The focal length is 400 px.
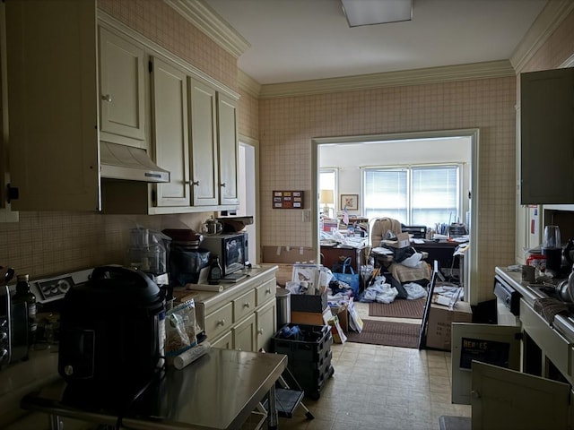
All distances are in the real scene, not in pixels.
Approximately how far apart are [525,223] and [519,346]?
140 centimetres

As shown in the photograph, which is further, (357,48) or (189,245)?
(357,48)

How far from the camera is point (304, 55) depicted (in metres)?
3.57

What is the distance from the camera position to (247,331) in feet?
9.10

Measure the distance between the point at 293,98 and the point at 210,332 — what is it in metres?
2.94

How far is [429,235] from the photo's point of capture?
23.6 feet

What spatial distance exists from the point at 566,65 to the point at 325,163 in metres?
6.26

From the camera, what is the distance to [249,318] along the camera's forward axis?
2.79 m

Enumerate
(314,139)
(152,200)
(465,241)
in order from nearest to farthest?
(152,200), (314,139), (465,241)

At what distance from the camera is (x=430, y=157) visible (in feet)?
26.5

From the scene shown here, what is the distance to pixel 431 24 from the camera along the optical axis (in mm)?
2963

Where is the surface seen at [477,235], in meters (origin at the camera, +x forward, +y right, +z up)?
(3.93, 1.87, -0.20)

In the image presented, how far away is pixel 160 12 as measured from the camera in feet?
7.87

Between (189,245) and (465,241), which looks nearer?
(189,245)

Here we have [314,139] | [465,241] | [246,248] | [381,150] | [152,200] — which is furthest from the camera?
[381,150]

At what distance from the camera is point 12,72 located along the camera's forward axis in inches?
54.0

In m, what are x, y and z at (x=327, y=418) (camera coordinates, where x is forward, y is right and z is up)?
(2.64, 0.27, -1.34)

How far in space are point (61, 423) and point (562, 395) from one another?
6.19 feet

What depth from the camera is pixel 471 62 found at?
12.4ft

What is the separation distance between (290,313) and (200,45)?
7.57 feet

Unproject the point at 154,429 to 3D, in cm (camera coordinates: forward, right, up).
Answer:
(104, -34, -56)

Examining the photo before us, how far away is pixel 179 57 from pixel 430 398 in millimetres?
2905

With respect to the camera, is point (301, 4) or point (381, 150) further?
point (381, 150)
